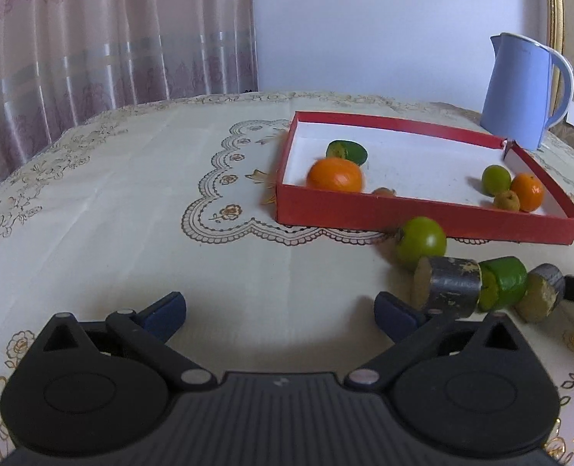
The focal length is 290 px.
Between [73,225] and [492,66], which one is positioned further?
[492,66]

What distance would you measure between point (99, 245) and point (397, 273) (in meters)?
0.218

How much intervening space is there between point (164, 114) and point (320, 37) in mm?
855

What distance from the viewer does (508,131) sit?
413mm

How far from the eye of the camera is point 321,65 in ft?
3.438

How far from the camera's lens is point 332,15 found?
0.893 m

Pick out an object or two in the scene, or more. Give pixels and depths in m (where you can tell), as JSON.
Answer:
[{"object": "blue kettle", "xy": [523, 93]}, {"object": "small brown fruit", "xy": [384, 192]}, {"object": "patterned cloth", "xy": [135, 212], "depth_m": 0.224}, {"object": "green fruit", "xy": [496, 179], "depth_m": 0.234}, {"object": "red tray", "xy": [423, 212], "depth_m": 0.185}]

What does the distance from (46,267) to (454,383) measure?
0.842 feet

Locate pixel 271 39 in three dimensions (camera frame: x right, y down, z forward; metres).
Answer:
(-0.065, -0.846, 1.048)

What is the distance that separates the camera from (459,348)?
0.267ft

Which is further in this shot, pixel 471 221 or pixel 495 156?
pixel 495 156

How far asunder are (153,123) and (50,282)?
350 millimetres

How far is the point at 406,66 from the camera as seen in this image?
916 millimetres

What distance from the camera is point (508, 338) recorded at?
6.7 centimetres

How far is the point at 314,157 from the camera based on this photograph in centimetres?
29.7

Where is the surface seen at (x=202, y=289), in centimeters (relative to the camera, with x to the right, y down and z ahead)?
(-5.0, 3.4, 16.3)

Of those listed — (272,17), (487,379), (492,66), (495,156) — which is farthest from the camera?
(272,17)

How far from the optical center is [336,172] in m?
0.207
